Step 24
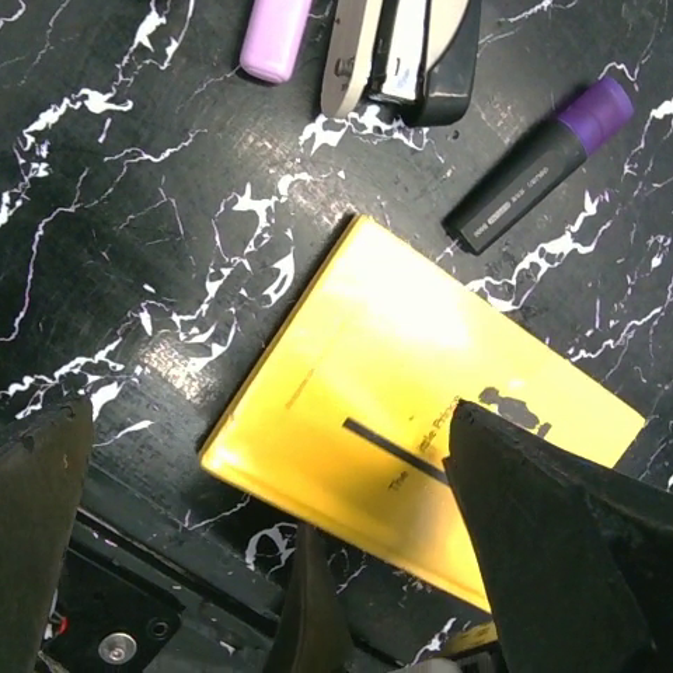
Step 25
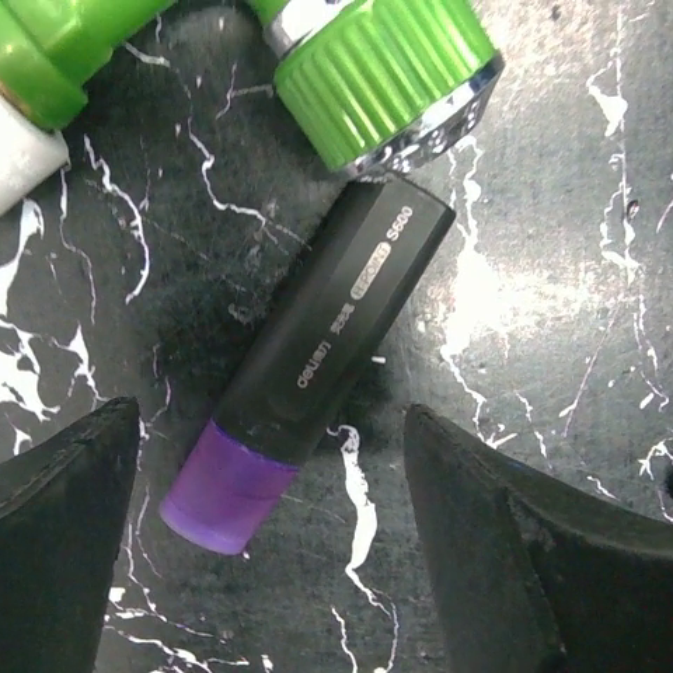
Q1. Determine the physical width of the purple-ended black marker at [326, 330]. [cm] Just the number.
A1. 2.5

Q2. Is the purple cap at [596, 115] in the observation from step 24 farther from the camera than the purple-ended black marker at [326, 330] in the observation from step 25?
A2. Yes

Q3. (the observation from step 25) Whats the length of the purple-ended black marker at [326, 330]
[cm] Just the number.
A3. 10.4

